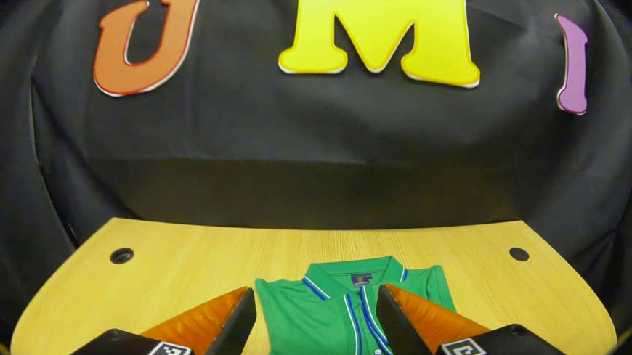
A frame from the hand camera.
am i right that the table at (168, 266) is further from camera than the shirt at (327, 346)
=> yes
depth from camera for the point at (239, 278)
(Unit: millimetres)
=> about 359 millimetres
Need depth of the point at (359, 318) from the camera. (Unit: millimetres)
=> about 266 millimetres
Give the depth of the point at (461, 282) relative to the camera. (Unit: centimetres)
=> about 34.3 centimetres
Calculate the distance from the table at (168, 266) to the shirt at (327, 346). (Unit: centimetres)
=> about 34.9 centimetres
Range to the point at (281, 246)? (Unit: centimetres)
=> about 44.5 centimetres
